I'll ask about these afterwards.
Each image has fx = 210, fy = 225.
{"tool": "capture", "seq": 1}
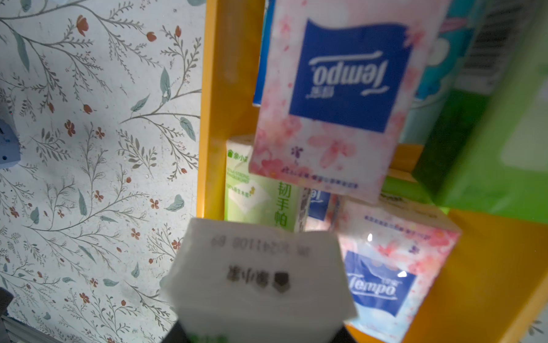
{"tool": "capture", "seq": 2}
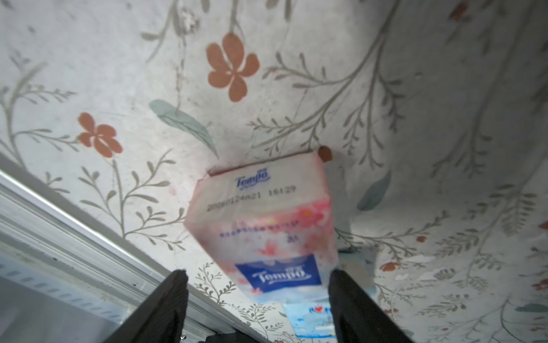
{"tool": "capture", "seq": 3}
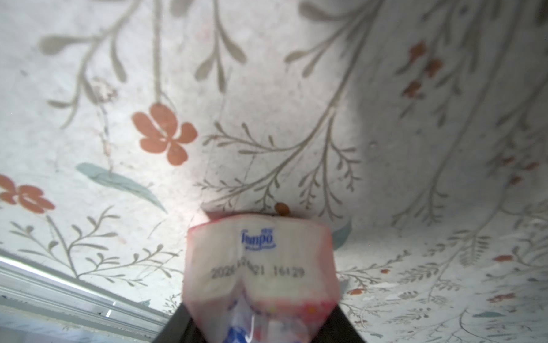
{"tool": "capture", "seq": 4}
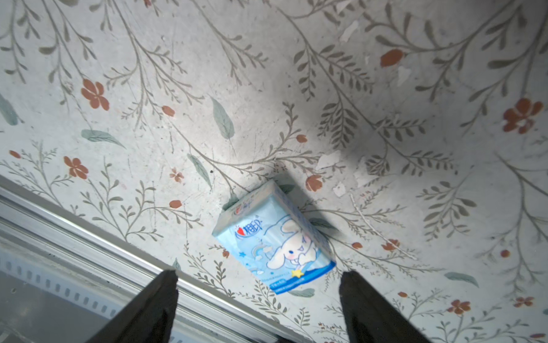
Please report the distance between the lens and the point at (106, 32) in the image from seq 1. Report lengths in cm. Approximately 17.8 cm.
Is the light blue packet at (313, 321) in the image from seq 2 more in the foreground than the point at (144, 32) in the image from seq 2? No.
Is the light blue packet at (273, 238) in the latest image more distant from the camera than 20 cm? No.
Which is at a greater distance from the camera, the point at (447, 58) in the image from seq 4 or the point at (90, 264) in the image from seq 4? It's the point at (90, 264) in the image from seq 4.
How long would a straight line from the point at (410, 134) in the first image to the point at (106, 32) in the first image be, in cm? I get 25.4 cm.
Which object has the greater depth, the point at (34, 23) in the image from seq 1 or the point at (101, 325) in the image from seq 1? The more distant is the point at (101, 325) in the image from seq 1.
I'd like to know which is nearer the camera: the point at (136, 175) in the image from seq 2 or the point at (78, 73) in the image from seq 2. That's the point at (78, 73) in the image from seq 2.
